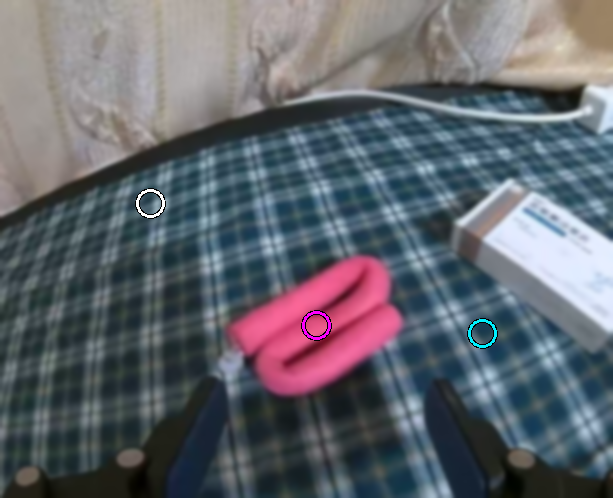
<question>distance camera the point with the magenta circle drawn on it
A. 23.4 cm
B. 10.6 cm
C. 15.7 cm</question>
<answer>C.</answer>
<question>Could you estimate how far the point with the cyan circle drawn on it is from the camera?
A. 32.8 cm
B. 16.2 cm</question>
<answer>B.</answer>
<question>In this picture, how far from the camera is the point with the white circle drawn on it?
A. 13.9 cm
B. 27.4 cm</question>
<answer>B.</answer>
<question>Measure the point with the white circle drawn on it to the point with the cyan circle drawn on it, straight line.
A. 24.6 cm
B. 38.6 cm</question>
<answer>A.</answer>
